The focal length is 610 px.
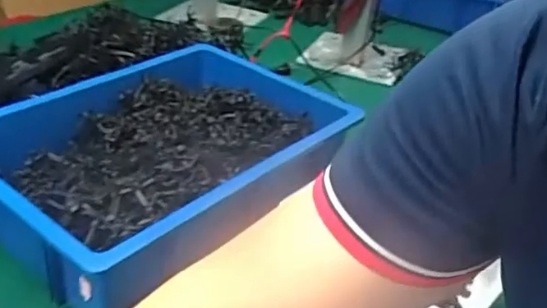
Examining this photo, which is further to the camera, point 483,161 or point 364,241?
point 364,241

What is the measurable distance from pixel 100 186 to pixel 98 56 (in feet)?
1.402

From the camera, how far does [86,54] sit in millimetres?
1004

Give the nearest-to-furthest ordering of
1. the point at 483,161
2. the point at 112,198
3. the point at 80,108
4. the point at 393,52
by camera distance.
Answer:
1. the point at 483,161
2. the point at 112,198
3. the point at 80,108
4. the point at 393,52

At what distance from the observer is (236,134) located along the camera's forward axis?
0.757 meters

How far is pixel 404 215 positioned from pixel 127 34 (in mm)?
921

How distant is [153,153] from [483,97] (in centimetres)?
50.8

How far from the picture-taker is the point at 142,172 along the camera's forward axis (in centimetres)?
65.5

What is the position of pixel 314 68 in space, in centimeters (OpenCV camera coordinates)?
(8.4, -17.4, 123.7)

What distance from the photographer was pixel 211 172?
0.682m

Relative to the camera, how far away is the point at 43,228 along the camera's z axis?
0.571m

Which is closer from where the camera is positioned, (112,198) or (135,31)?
(112,198)

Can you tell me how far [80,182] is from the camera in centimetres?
65.9

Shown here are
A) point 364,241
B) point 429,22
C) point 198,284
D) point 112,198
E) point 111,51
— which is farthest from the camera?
point 429,22

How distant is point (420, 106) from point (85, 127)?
24.50 inches

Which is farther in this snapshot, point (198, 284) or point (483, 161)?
point (198, 284)

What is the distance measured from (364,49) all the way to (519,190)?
40.33 inches

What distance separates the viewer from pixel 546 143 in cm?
22.5

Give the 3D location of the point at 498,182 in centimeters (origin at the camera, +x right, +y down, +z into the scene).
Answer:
(8.5, 1.1, 23.4)

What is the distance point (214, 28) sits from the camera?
1329mm

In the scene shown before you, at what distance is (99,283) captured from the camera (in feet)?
1.893

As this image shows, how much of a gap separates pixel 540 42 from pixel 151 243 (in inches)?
16.55

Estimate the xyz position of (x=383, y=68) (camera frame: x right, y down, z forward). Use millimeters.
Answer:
(224, -174, 1243)
